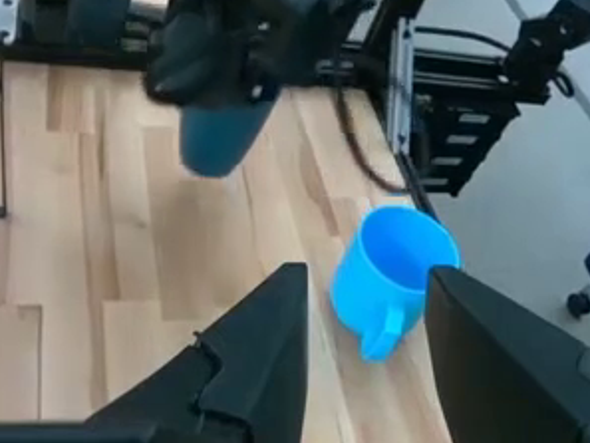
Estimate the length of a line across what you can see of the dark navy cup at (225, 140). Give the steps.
Real size ~ 6.1 cm
Edges: (179, 143), (254, 139)
Size in pixels = sqrt((254 - 179)**2 + (143 - 139)**2) = 75 px
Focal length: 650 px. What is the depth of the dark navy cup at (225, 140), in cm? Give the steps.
Depth = focal length * real size / size in pixels = 650 * 6.1 / 75 = 52.9 cm
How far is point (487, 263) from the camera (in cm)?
192.0
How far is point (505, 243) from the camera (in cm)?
200.8
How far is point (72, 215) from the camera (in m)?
0.548
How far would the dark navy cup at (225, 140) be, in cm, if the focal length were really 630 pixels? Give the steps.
Depth = focal length * real size / size in pixels = 630 * 6.1 / 75 = 51.2 cm
